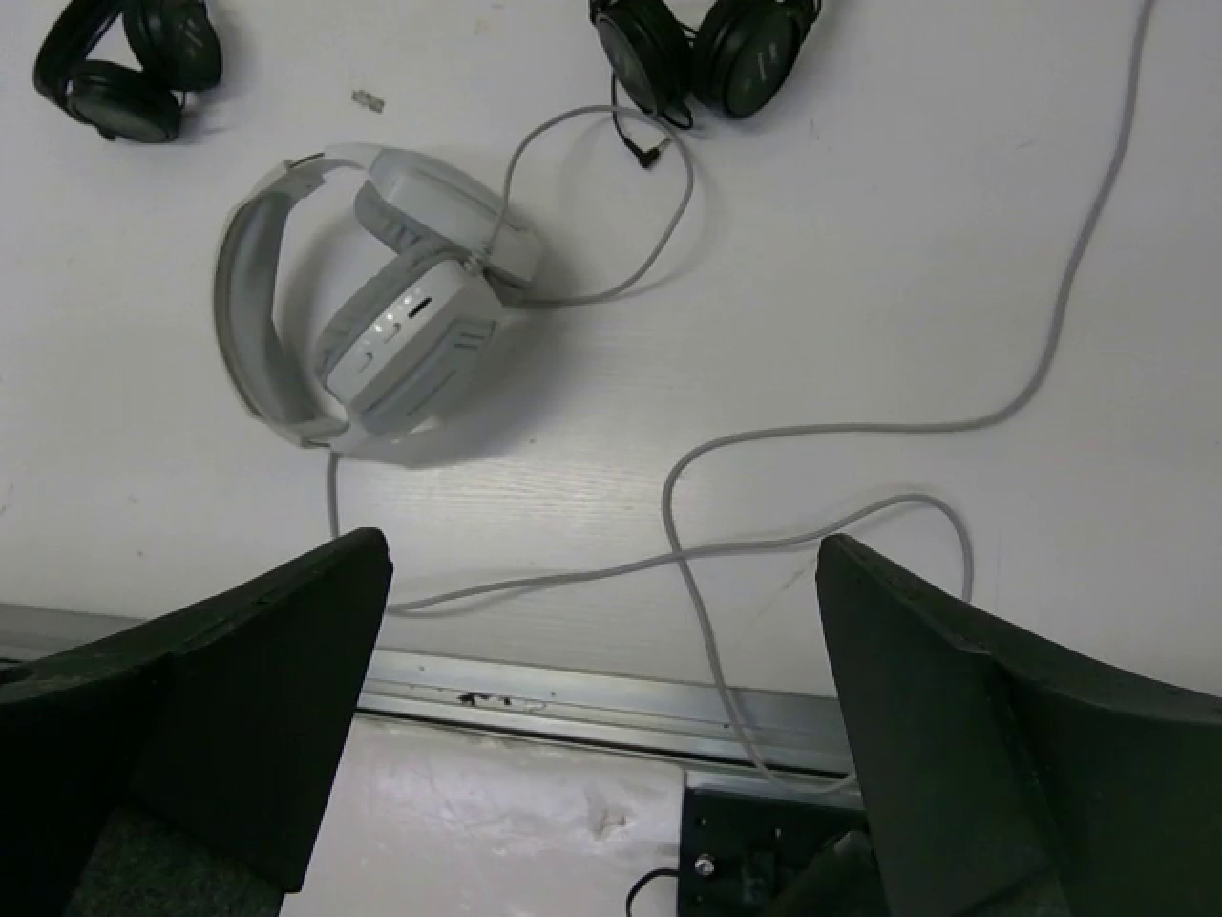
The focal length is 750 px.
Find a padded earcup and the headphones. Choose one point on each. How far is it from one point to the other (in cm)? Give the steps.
Padded earcup: pixel (409, 266), depth ≈ 37.6 cm
Headphones: pixel (396, 354), depth ≈ 37.8 cm
Difference in the image plane ≈ 4.5 cm
Depth difference = 37.8 - 37.6 = 0.2 cm
Distance = √(difference in the image plane² + depth difference²) = √(4.5² + 0.2²) = 4.5 cm
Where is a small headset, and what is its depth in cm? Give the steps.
Location: (732, 62)
Edge pixels: (610, 63), (795, 63)
Size in pixels = 795 - 610 = 185 px
True size ≈ 11.3 cm
Distance from the camera = focal length × true size / size in pixels = 750 × 11.3 / 185 = 45.8 cm
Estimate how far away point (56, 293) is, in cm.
58.8
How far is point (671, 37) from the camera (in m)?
0.43
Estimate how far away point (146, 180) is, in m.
0.58
